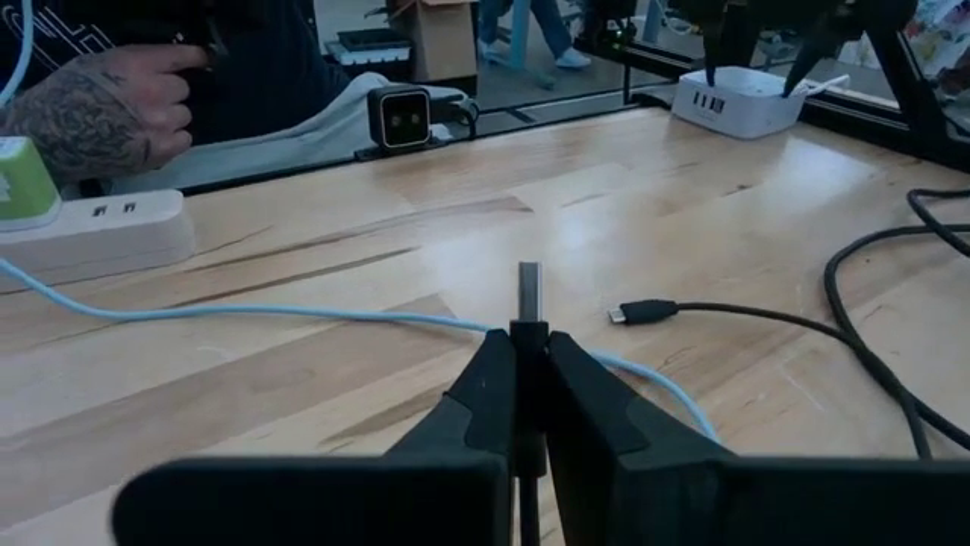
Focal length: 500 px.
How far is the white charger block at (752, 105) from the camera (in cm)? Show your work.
Real size ≈ 12.4 cm
Edges: (680, 84), (796, 118)
Size in pixels = √((796 - 680)² + (118 - 84)²) = 121 px
Distance from the camera = focal length × real size / size in pixels = 500 × 12.4 / 121 = 51.2 cm
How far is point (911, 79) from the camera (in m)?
0.447
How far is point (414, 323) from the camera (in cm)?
25.4
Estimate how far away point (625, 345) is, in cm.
24.9
